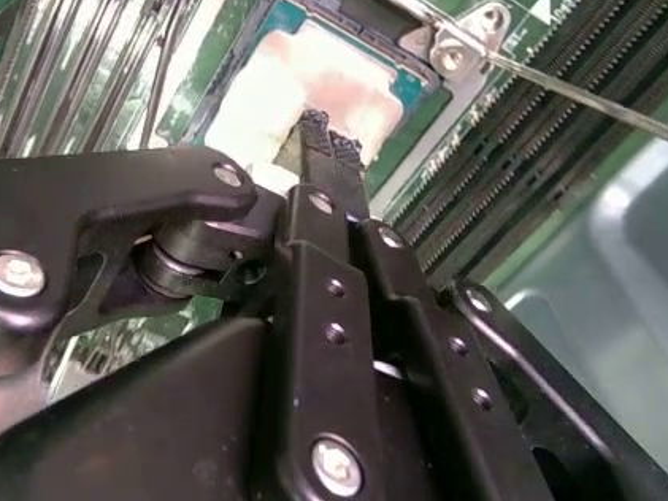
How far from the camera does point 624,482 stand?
9.6cm

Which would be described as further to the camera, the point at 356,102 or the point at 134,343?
the point at 134,343

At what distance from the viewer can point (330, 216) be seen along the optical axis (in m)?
0.118

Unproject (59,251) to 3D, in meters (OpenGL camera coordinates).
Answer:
(-0.033, 0.000, -0.073)

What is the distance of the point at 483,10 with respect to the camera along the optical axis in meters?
0.159

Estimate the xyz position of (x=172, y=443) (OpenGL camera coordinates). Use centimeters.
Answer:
(-1.6, -1.9, -6.4)

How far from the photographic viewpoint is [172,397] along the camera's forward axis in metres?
0.069

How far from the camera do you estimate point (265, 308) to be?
95 millimetres

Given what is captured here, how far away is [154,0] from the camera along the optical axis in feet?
0.485

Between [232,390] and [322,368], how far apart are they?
0.43 inches

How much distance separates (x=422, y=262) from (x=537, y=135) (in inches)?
2.07

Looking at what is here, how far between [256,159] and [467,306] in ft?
0.257

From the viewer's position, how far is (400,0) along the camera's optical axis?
0.152 meters

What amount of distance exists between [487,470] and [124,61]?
0.131 metres

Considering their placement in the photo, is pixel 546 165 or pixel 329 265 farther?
pixel 546 165

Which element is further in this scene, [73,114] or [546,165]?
[546,165]

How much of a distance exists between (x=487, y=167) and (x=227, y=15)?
3.38 inches

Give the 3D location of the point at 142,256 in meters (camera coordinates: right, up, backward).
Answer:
(-0.033, -0.001, -0.107)

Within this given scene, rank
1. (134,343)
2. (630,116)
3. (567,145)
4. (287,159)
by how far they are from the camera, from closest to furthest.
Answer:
(630,116)
(287,159)
(567,145)
(134,343)

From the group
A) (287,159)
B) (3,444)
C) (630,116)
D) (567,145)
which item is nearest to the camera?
(3,444)

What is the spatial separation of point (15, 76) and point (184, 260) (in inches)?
3.45

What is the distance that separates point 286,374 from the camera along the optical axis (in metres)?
0.072

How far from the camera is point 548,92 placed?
175 mm
